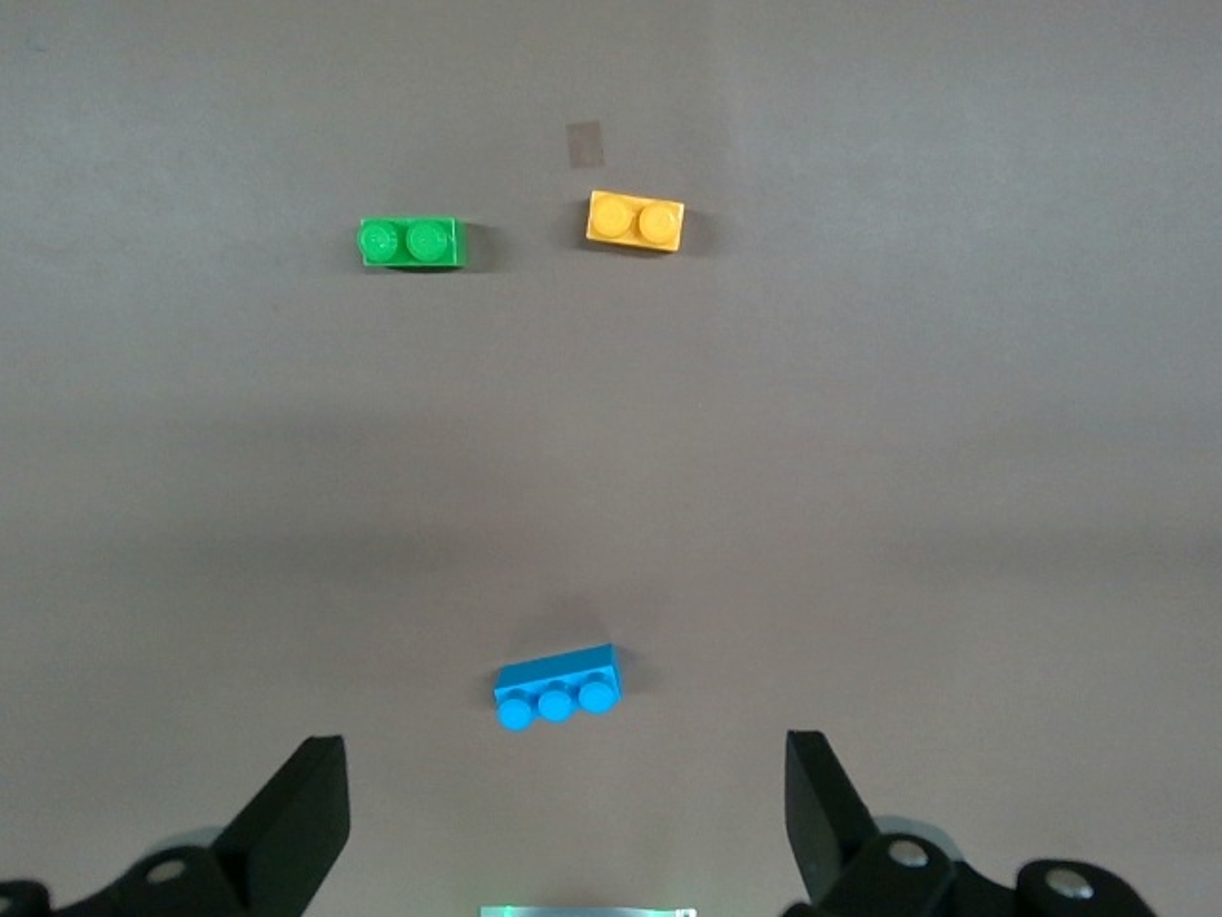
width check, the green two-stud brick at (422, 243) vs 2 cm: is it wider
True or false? true
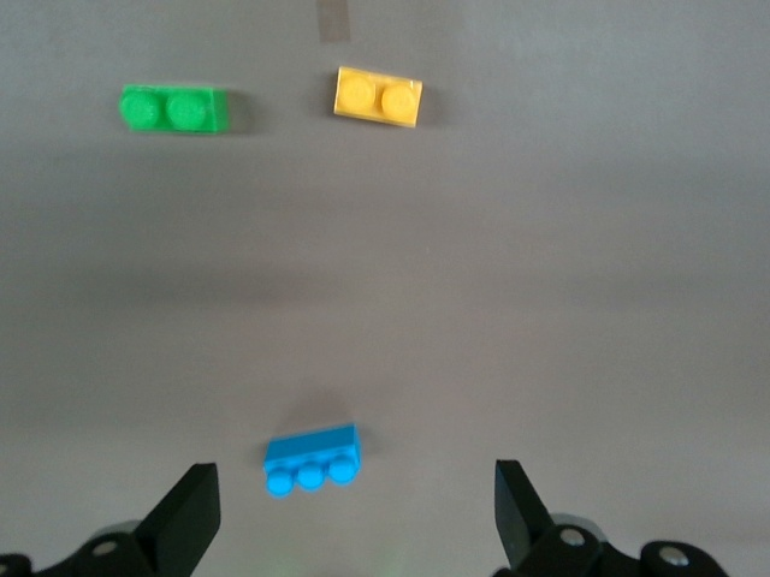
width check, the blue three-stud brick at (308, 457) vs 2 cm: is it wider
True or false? true
